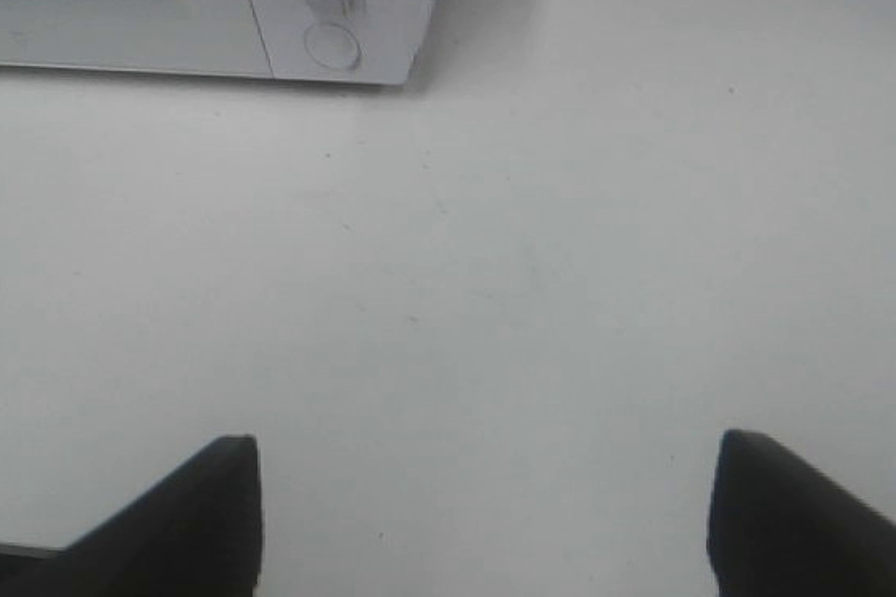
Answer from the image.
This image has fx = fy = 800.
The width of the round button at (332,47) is 3.5 cm.
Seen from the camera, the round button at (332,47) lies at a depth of 52.3 cm.
